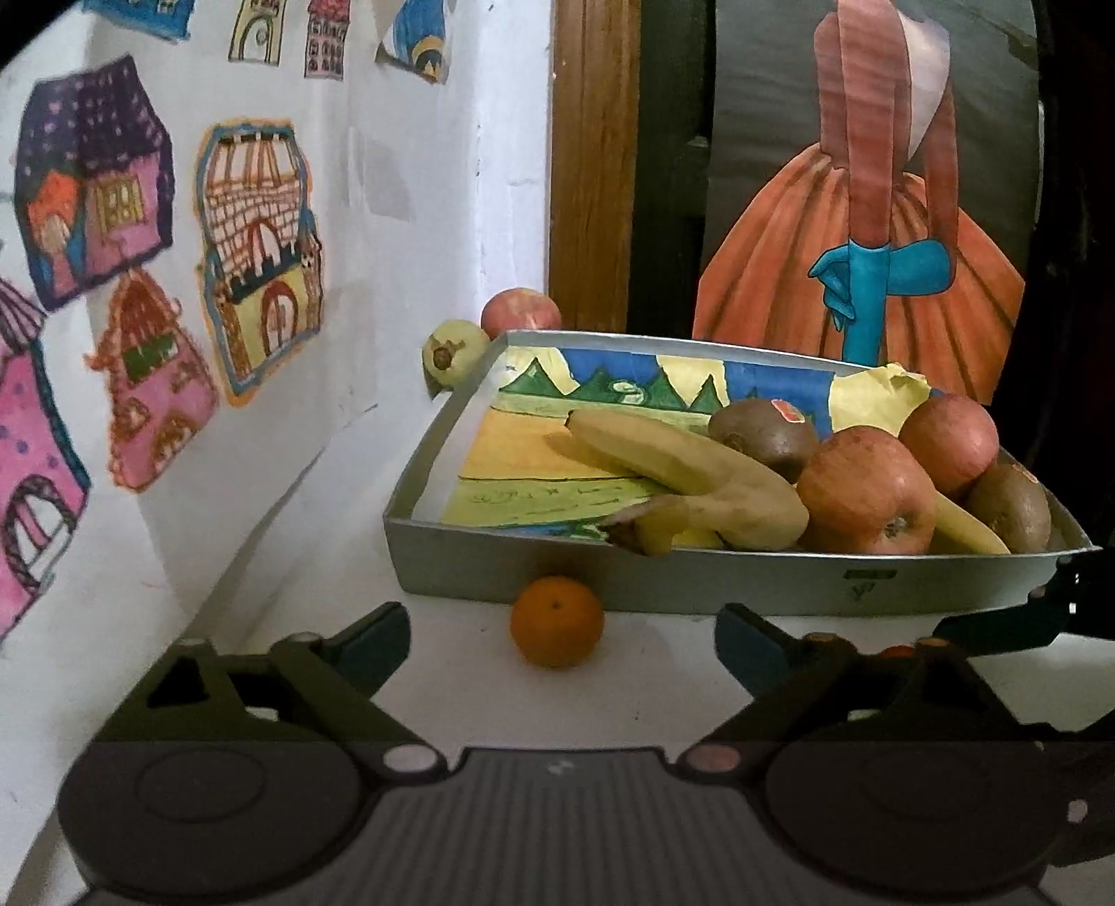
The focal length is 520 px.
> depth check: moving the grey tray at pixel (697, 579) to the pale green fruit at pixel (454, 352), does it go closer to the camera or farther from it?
Farther.
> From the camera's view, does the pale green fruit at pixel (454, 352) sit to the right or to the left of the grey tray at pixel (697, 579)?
Left.
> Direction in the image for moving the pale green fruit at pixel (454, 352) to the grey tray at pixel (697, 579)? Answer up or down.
Down.
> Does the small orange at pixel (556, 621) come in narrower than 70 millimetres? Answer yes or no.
Yes.
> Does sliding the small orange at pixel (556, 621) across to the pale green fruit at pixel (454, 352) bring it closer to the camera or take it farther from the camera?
Farther.
